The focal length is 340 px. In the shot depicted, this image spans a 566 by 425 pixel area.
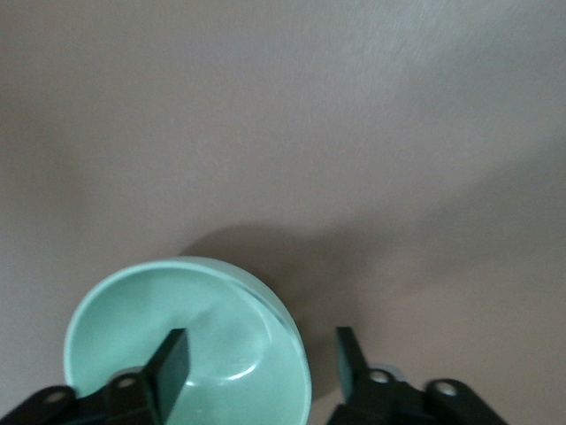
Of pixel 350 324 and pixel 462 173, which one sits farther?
pixel 350 324

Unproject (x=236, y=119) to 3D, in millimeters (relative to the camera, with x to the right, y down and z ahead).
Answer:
(-28, -55, 200)

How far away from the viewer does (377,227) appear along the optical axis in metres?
0.203

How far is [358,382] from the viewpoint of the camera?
0.110m

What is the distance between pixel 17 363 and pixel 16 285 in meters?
0.060

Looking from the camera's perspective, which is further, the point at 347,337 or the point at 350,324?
the point at 350,324

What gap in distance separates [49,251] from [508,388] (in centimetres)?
30.7

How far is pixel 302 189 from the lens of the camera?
0.670ft

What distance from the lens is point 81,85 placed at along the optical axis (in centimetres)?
20.6

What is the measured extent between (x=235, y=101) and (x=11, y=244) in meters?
0.180

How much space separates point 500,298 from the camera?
0.657 ft

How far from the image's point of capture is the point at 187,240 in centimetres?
21.6

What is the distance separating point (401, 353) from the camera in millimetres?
213

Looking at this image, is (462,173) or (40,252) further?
(40,252)

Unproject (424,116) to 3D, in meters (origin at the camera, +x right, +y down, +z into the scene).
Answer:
(0.077, -0.054, 0.188)

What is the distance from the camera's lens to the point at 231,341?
20.7cm

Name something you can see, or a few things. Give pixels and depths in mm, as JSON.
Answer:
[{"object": "bowl", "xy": [222, 327], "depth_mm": 205}]

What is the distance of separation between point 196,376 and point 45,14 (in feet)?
0.769
